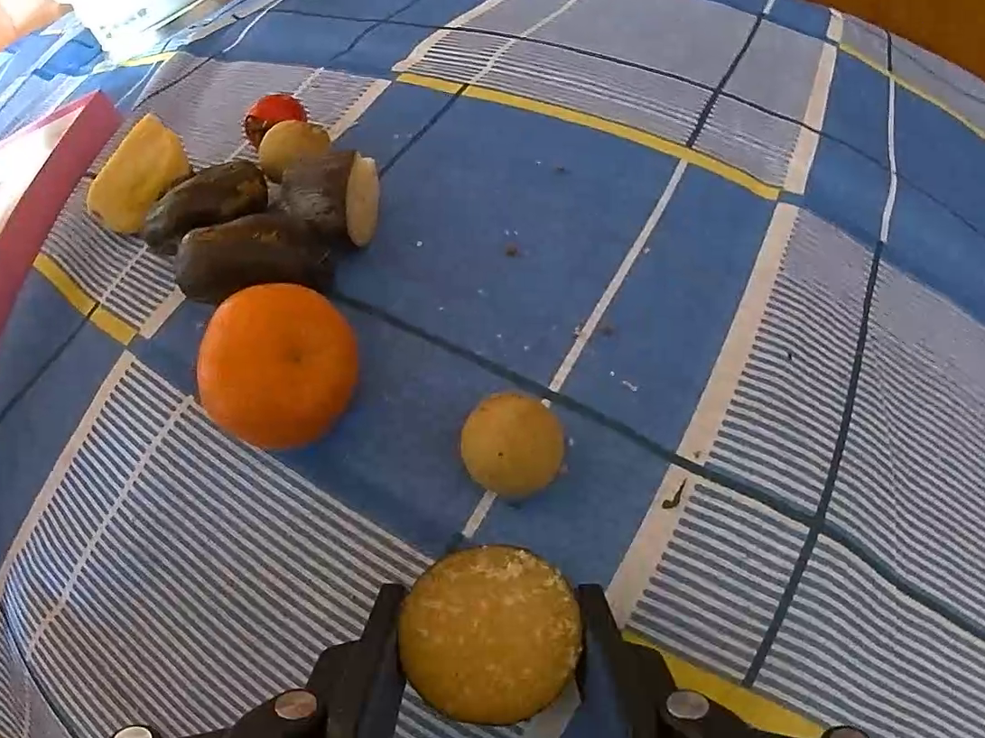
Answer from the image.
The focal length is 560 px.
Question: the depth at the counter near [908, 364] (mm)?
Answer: 133 mm

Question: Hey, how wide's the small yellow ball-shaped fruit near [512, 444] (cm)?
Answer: 2.4 cm

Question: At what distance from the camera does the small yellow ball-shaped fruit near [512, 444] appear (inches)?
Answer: 4.7 in

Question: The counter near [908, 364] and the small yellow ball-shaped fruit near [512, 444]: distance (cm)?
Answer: 12.7 cm

